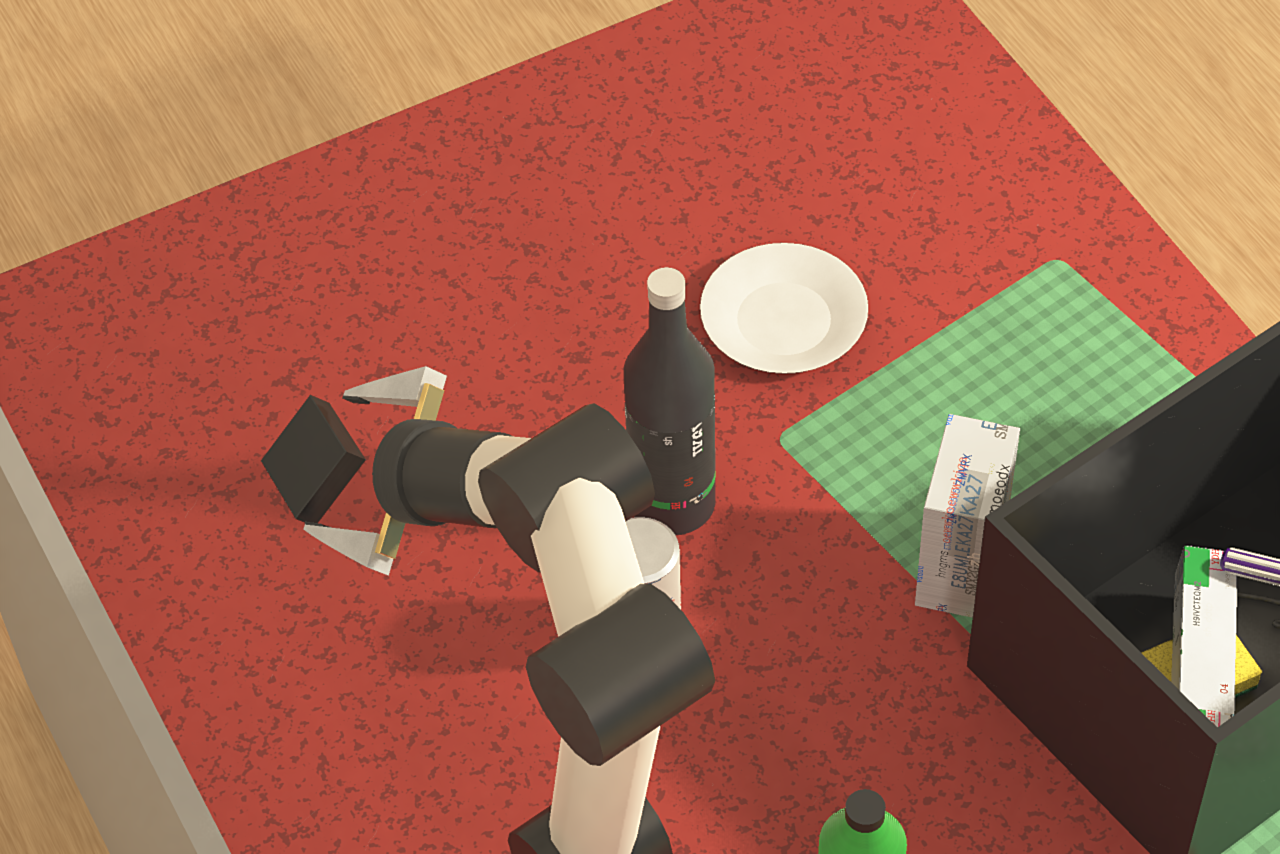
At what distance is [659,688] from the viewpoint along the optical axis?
5.949ft

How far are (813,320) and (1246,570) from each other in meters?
0.491

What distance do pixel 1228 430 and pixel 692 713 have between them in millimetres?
510

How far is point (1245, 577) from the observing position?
2458 millimetres

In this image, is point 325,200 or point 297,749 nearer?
point 297,749

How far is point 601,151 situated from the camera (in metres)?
2.778

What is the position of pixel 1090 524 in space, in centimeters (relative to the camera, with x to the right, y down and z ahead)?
(37.1, 8.0, 235.5)

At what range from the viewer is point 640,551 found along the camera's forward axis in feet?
7.699

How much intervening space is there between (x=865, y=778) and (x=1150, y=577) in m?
0.318

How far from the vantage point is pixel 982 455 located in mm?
2366

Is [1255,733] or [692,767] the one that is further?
[692,767]

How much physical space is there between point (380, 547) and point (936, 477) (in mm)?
515

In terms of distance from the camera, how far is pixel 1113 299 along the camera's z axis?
2650 millimetres

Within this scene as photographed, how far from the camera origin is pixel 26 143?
12.157 ft

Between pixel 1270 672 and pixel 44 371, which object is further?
pixel 44 371

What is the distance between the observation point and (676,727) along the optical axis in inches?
93.98

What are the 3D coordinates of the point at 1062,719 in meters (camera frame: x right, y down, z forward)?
(0.341, 0.236, 2.312)

